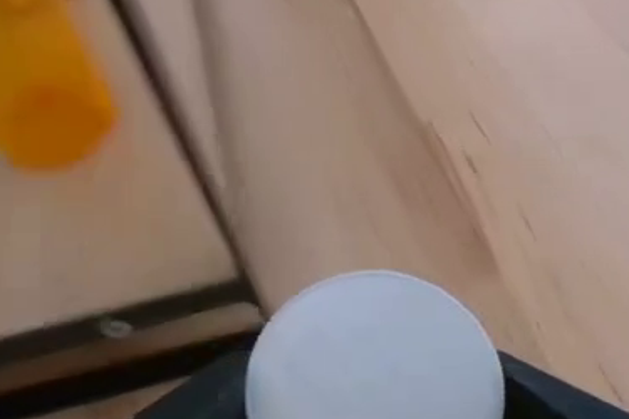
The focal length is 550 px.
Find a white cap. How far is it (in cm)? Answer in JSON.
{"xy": [376, 381], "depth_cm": 9.2}
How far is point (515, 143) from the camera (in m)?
0.201
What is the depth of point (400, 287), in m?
0.100
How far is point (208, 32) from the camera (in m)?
0.255
